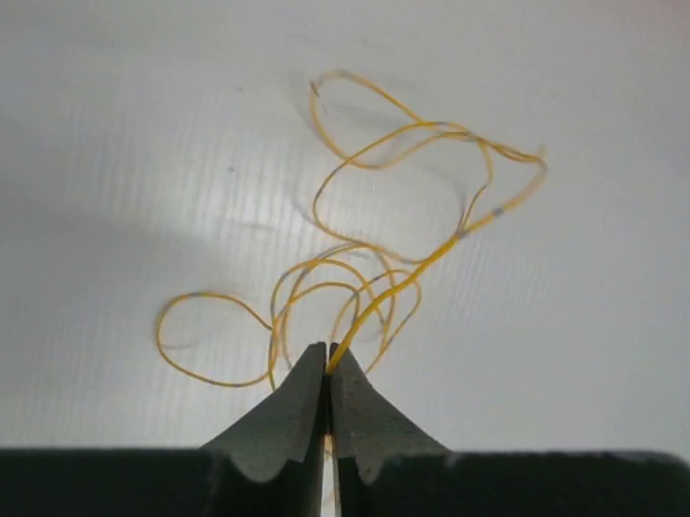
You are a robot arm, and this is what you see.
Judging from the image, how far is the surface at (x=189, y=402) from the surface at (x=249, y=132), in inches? 4.9 in
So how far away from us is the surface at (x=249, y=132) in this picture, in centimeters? Around 22.9 cm.
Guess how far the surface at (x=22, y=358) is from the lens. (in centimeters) Looks like 21.1 cm.
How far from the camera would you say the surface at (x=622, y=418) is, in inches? 14.4 in or so.
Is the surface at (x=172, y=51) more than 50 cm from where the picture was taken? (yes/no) no
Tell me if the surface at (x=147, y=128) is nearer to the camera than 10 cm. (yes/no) no
